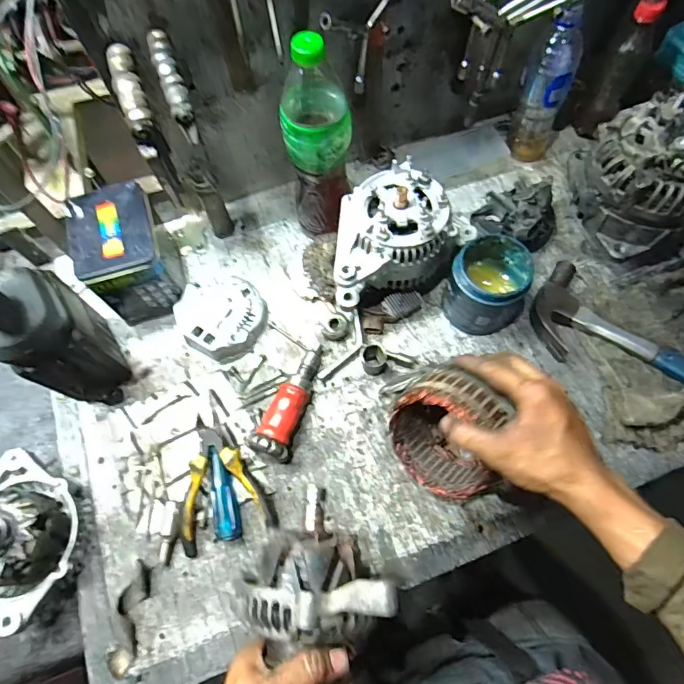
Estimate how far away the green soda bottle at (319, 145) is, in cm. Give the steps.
Edge pixels: (298, 31), (336, 229)
Physical size across the line of sight ~ 23.9 cm
Apparent size = sqrt((336 - 298)**2 + (229 - 31)**2) = 202 px
Focal length ~ 450 px
Distance from the camera = focal length * physical size / apparent size = 450 * 23.9 / 202 = 53.2 cm
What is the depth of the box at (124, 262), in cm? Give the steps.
Edge pixels: (97, 189), (150, 320)
Physical size across the line of sight ~ 18.4 cm
Apparent size = sqrt((150 - 97)**2 + (320 - 189)**2) = 141 px
Distance from the camera = focal length * physical size / apparent size = 450 * 18.4 / 141 = 58.7 cm
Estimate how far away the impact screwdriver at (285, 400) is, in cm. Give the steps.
Edge pixels: (319, 346), (280, 463)
Physical size across the line of sight ~ 14.8 cm
Apparent size = sqrt((319 - 280)**2 + (463 - 346)**2) = 123 px
Distance from the camera = focal length * physical size / apparent size = 450 * 14.8 / 123 = 54.1 cm
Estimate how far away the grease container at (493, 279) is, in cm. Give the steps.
Edge pixels: (489, 234), (489, 334)
Physical size across the line of sight ~ 12.7 cm
Apparent size = 334 - 234 = 100 px
Distance from the camera = focal length * physical size / apparent size = 450 * 12.7 / 100 = 57.1 cm
